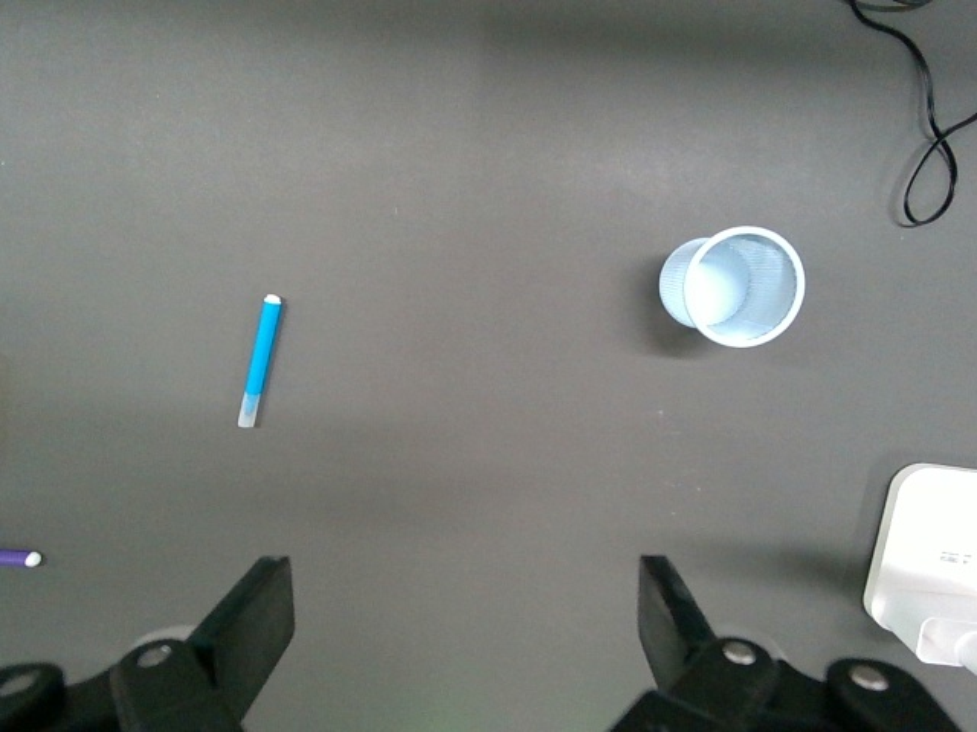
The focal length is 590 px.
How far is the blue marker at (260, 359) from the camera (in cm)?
59.4
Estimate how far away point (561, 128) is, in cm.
52.1
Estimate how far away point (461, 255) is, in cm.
54.6
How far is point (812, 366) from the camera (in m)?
0.547
